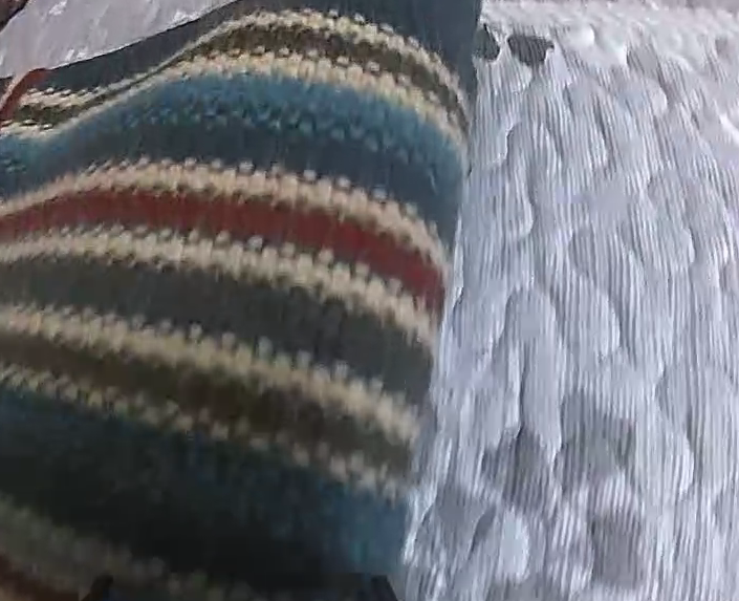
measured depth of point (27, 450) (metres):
0.135
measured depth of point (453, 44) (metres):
0.175
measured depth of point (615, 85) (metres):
0.218
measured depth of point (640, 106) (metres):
0.211
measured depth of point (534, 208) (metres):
0.206
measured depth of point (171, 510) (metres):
0.120
